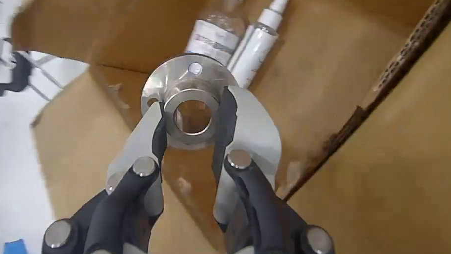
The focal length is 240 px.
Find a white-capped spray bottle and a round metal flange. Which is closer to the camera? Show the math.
White-capped spray bottle: pixel (261, 35), depth ≈ 29.3 cm
Round metal flange: pixel (206, 74), depth ≈ 13.0 cm
Depths: 13.0 < 29.3
Closer: round metal flange
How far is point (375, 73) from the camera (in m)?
0.24
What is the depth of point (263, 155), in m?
0.09
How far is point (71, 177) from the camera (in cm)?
26.2
